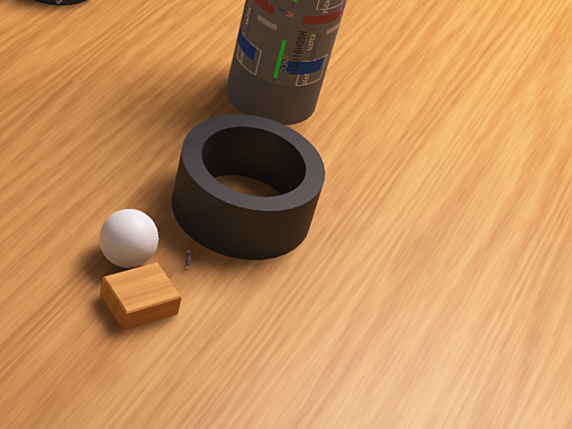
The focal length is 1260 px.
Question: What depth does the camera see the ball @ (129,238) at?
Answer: 32.7 in.

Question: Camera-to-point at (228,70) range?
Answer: 41.3 in.

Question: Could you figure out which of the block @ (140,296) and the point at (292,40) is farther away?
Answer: The point at (292,40).

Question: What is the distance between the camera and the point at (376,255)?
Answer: 36.3 in.

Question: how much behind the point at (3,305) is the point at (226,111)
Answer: 7.8 in.

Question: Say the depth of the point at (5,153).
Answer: 36.1 in.

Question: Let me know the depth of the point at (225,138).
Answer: 36.3 in.

